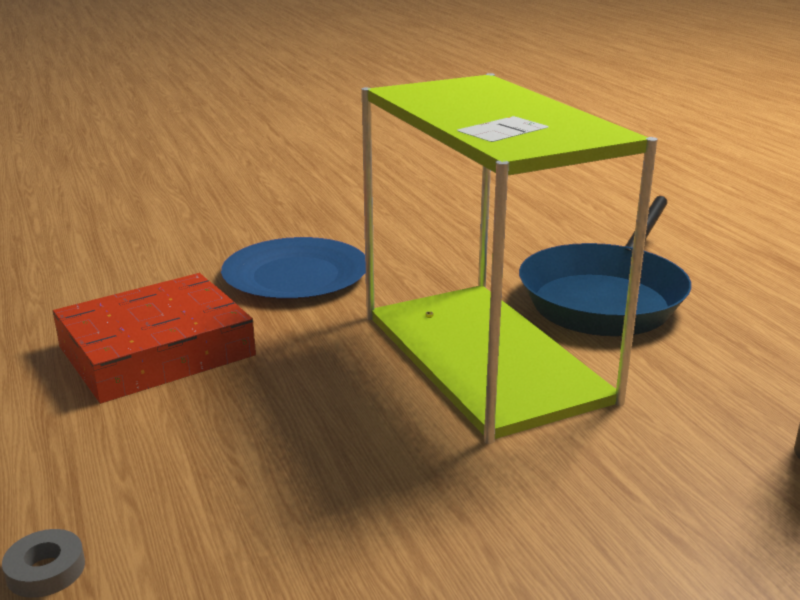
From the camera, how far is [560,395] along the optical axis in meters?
1.078

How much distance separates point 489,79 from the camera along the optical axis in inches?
46.68

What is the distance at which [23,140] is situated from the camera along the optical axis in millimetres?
2064

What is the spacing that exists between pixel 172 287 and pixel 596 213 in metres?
0.784

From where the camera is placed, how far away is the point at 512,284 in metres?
1.383

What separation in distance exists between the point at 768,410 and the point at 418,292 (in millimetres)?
514

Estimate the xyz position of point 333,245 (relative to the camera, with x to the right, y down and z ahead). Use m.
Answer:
(-0.107, -0.088, 1.480)

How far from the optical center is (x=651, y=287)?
1.359 metres

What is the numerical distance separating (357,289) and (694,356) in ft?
1.600

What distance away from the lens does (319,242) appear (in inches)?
58.70

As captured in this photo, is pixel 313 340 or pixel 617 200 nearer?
pixel 313 340

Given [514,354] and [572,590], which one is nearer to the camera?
[572,590]

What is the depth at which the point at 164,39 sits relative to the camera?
3123 mm

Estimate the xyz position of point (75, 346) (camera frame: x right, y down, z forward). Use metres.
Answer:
(-0.397, 0.057, 1.126)

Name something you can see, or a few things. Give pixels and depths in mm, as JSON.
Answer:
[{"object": "box", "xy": [153, 335], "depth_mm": 1128}]

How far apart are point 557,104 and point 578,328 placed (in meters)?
0.321

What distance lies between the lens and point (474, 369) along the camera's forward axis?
113.2 cm

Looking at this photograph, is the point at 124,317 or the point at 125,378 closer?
the point at 125,378
